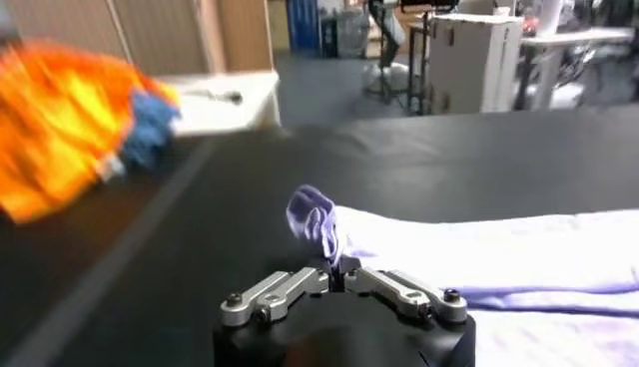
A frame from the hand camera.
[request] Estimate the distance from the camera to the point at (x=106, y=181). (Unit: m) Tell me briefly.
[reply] 0.49 meters from the camera.
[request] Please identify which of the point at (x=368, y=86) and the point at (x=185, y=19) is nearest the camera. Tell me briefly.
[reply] The point at (x=185, y=19) is in front.
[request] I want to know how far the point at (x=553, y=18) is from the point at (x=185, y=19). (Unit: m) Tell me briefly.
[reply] About 1.65 meters, straight-line.
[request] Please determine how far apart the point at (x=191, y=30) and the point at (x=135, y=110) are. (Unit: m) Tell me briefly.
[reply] ~1.37 meters
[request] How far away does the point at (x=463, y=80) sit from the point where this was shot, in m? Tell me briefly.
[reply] Estimated at 1.42 meters.
